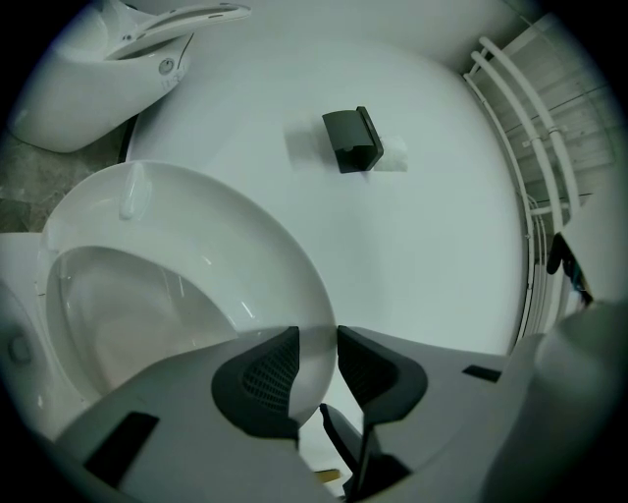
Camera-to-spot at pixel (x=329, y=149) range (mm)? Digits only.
419

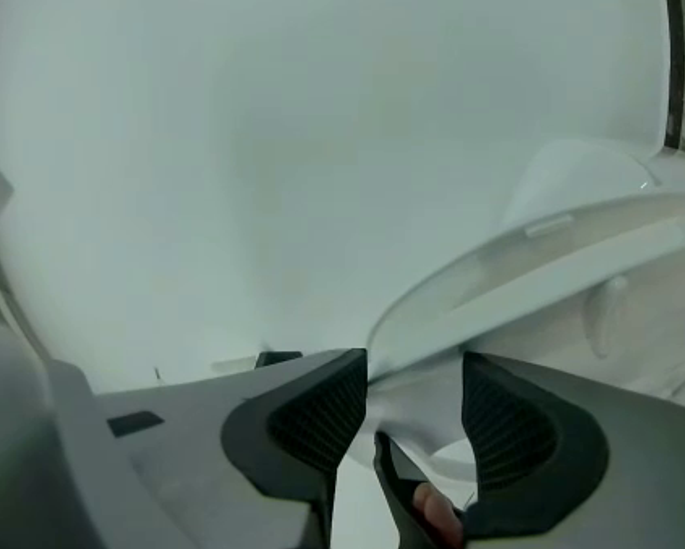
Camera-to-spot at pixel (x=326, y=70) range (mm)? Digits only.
297

